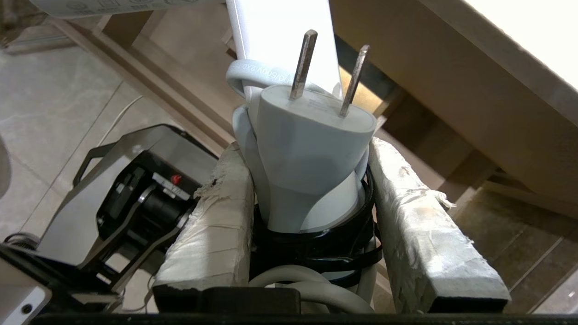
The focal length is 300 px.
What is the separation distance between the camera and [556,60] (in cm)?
23.9

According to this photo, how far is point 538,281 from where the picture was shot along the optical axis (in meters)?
0.544

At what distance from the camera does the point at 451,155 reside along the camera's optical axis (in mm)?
758

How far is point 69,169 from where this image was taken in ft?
3.544

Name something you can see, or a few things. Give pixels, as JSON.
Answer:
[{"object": "two-pin plug", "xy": [315, 135]}]

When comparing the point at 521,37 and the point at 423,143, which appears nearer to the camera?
the point at 521,37

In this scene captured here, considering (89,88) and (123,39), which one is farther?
(89,88)

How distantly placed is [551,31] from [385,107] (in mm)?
524

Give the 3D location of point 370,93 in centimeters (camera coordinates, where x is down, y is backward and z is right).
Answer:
(-17.9, -77.5, 21.3)

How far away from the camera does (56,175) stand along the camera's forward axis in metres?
1.085

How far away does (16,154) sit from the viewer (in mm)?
1078

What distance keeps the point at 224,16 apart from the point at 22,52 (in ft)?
2.574

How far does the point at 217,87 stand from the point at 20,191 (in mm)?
909

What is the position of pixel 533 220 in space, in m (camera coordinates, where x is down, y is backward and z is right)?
(0.123, -0.636, 0.524)

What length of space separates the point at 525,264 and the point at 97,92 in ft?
4.212

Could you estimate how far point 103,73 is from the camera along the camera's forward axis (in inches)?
39.82

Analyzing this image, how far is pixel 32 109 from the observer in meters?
1.046

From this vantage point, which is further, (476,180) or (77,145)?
(77,145)
